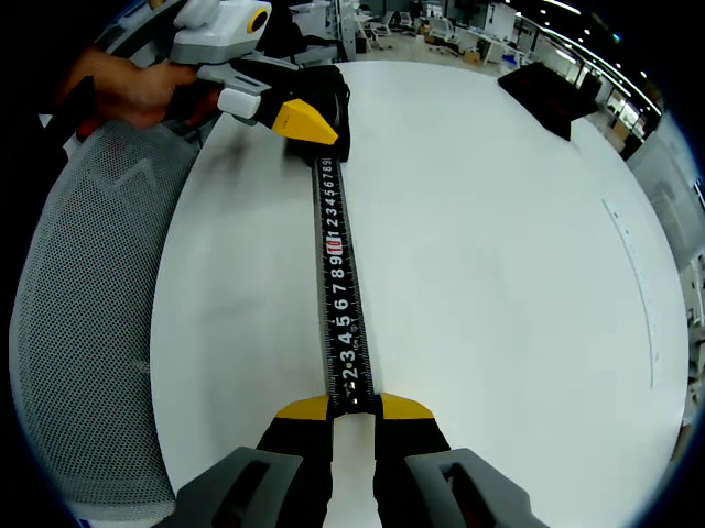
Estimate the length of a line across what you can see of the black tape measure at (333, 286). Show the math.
Physical span ~ 2.2 cm
Endpoints: (319, 288), (357, 283)
Apparent span = sqrt((357 - 319)**2 + (288 - 283)**2) = 38 px
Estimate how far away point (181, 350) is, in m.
0.134
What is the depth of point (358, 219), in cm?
16.6
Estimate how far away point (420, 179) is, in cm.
18.0
